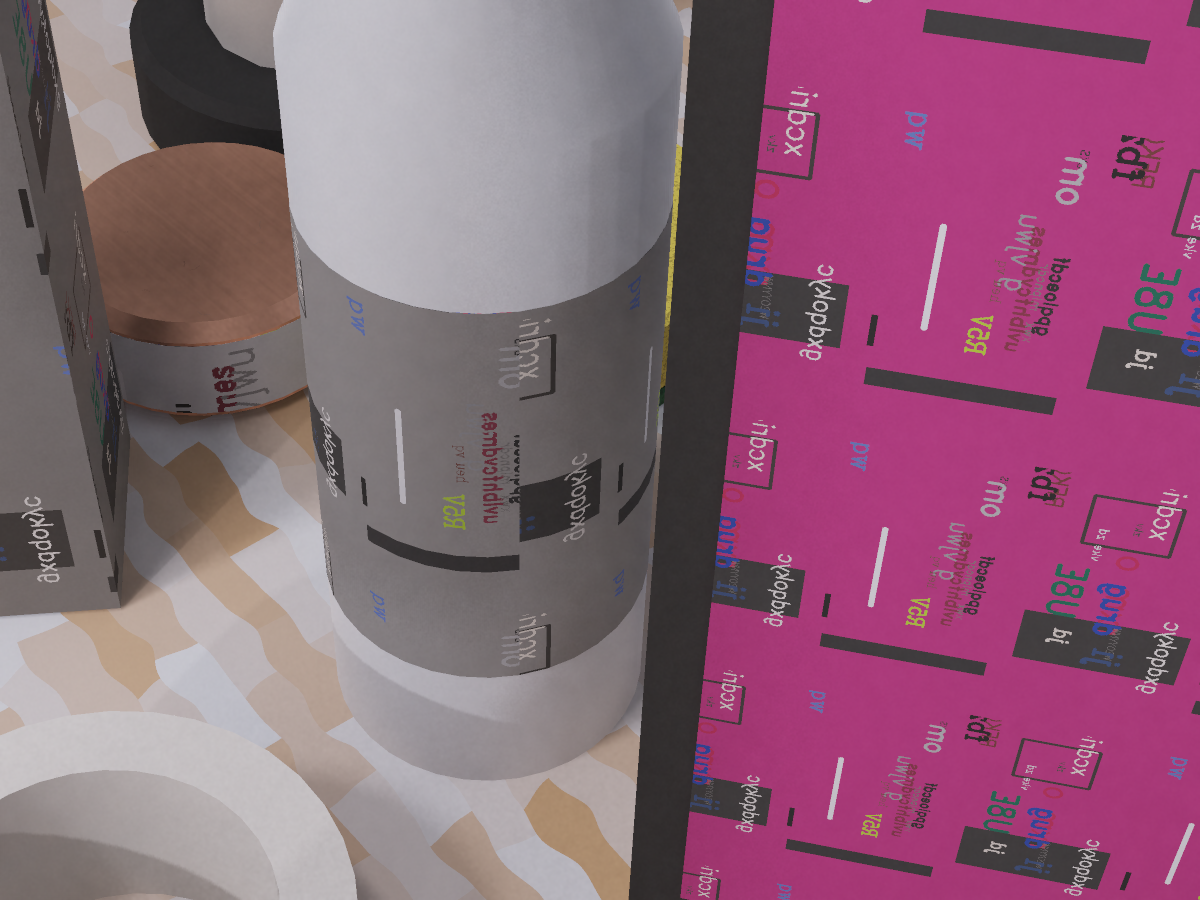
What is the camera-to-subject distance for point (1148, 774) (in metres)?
0.306

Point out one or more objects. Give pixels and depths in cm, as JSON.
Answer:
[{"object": "can", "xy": [199, 278], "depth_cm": 56.1}]

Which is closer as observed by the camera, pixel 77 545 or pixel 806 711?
pixel 806 711

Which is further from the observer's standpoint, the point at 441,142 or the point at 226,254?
the point at 226,254

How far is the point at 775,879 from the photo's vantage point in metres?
0.346

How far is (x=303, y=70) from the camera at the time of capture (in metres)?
0.368

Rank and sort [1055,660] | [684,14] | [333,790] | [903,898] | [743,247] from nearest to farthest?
[743,247] < [1055,660] < [903,898] < [333,790] < [684,14]

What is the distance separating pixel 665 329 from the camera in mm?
560

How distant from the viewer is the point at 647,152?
379mm

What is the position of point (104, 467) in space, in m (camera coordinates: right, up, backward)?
(-0.122, -0.004, -0.512)

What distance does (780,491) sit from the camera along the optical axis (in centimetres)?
28.0

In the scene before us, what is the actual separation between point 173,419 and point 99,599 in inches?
2.72

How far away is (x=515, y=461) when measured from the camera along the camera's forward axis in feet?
1.360

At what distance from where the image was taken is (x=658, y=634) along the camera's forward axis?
30.8cm

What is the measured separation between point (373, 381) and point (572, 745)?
0.417 feet

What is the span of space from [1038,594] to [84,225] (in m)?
0.297

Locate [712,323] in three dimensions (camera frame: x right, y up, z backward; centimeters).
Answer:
(1.4, 1.6, -26.1)

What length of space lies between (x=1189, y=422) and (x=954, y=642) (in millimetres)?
54
